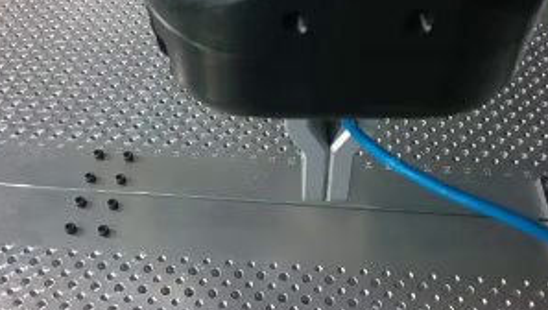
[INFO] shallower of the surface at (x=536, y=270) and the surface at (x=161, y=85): The surface at (x=536, y=270).
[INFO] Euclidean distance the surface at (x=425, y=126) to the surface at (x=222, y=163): 22.5 cm.
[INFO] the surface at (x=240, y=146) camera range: 58.9 cm.
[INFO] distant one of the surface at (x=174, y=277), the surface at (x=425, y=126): The surface at (x=425, y=126).
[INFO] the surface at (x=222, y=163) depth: 57.4 cm.
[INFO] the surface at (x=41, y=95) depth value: 63.8 cm.
